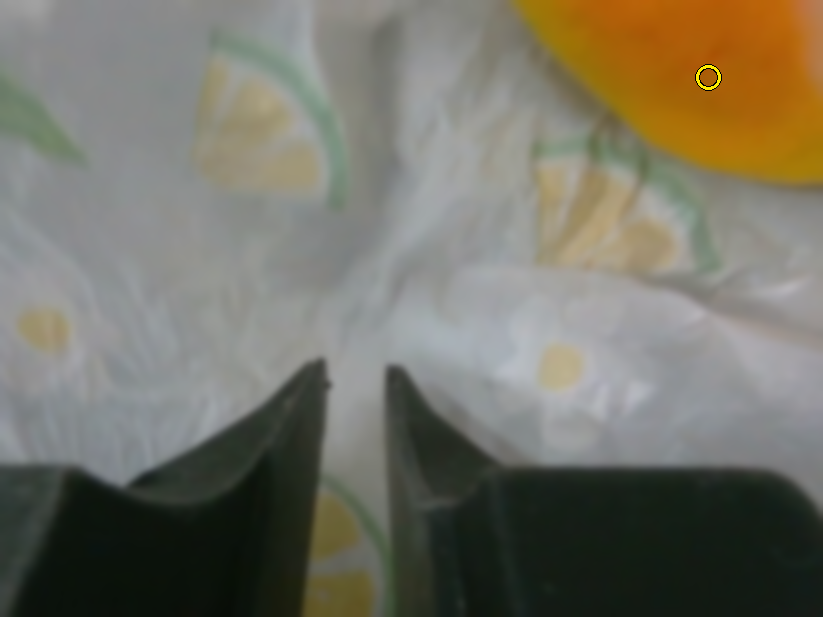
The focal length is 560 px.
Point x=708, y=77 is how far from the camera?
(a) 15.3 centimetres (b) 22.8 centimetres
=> (a) 15.3 centimetres
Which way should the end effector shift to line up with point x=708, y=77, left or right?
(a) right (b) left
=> (a) right
